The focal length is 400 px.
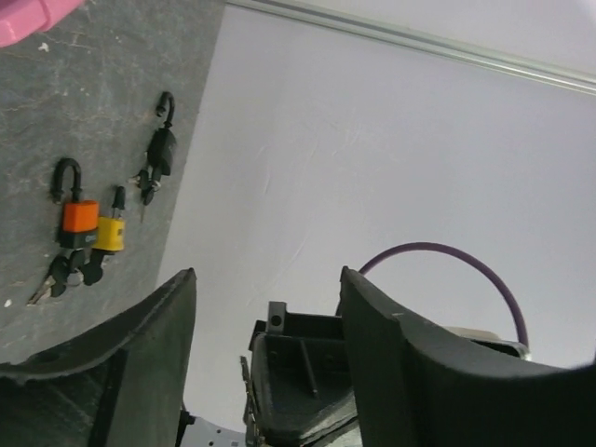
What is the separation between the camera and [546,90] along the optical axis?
881 millimetres

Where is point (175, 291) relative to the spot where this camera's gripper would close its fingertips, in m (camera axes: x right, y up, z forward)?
(-0.024, 0.000, -0.036)

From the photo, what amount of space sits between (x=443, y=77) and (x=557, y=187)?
33.5 centimetres

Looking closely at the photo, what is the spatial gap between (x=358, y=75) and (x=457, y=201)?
0.338m

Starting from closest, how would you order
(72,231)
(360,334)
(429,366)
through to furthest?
(429,366)
(360,334)
(72,231)

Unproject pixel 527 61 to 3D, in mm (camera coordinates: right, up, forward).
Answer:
(472, 333, 855)

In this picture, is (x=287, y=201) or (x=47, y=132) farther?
(x=287, y=201)

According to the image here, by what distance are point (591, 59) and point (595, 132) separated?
0.496 feet

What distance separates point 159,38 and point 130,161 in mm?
159

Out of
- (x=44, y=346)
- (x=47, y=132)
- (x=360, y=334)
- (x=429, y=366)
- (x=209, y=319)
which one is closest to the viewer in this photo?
(x=429, y=366)

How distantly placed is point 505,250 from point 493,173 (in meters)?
0.163

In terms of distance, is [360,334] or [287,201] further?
[287,201]

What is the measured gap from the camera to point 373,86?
33.83 inches

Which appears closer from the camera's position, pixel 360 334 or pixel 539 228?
pixel 360 334

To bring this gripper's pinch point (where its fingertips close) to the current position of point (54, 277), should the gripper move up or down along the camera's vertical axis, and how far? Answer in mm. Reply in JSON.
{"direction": "down", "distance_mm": 32}

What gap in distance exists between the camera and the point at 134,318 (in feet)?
0.300

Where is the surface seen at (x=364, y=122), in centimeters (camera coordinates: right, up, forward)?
(13.8, 21.2, 85.8)

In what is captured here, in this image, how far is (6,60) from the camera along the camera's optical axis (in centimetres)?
25.0

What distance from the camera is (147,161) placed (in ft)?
1.842

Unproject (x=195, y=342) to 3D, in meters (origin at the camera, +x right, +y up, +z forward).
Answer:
(-0.216, -0.248, 0.830)

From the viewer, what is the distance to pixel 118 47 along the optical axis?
0.396 m

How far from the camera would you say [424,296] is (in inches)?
34.02

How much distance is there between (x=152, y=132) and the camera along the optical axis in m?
0.552

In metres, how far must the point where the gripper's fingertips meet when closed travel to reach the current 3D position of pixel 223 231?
0.700

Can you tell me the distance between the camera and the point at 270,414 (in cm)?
14.6

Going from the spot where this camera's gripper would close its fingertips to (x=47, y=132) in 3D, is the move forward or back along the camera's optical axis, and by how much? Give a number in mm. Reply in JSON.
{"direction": "forward", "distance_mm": 164}

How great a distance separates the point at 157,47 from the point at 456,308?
0.748m
